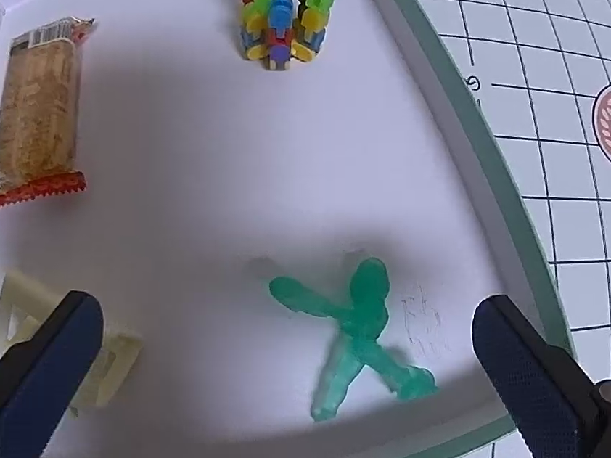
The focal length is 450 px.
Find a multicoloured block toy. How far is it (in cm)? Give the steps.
Position in the image: (277, 31)
Opposite edges: (241, 14), (328, 17)
Size in pixels = √((328 - 241)² + (17 - 14)²) = 87 px
True size ≈ 3.6 cm
Distance = focal length × true size / size in pixels = 450 × 3.6 / 87 = 18.6 cm
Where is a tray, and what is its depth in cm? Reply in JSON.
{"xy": [229, 175], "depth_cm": 18.2}
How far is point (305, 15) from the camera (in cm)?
17.9
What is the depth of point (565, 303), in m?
0.151
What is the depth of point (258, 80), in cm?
20.1
